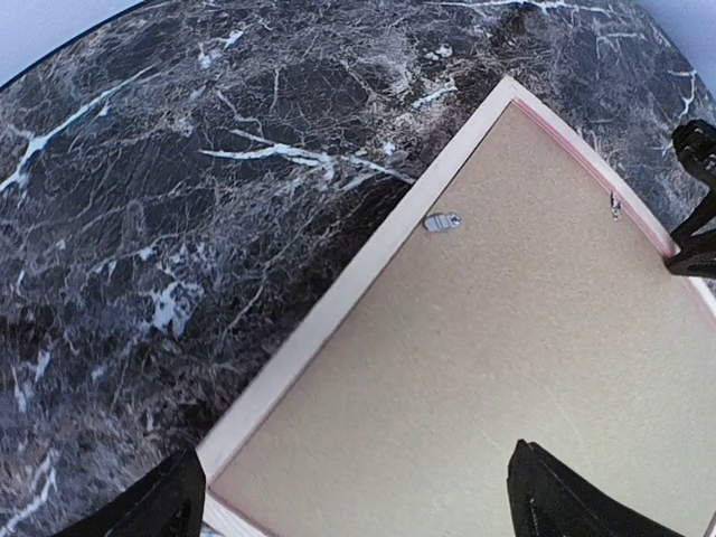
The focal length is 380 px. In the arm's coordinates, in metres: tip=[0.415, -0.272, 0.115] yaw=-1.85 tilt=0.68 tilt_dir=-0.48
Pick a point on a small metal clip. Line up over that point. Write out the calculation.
Small metal clip: pixel (436, 223)
Going straight down, the gripper lands at: (327, 425)
Offset right in the image ≈ 0.061 m
Offset up in the image ≈ 0.105 m
Image right, in the arm's axes = (cos(yaw), sin(yaw)) = (cos(-1.85), sin(-1.85)) = (-0.276, -0.961)
Image up, in the arm's axes = (-sin(yaw), cos(yaw)) = (0.961, -0.276)
Move = offset right * image right + offset up * image up = 0.061 * (-0.276, -0.961) + 0.105 * (0.961, -0.276) = (0.084, -0.088) m
Goal = tip + move = (0.415, -0.272) + (0.084, -0.088) = (0.499, -0.360) m
Distance to move = sqrt(0.084^2 + (-0.088)^2) = 0.122 m
Lined up before the move (within 0.02 m)? 0.122 >= 0.02, so no
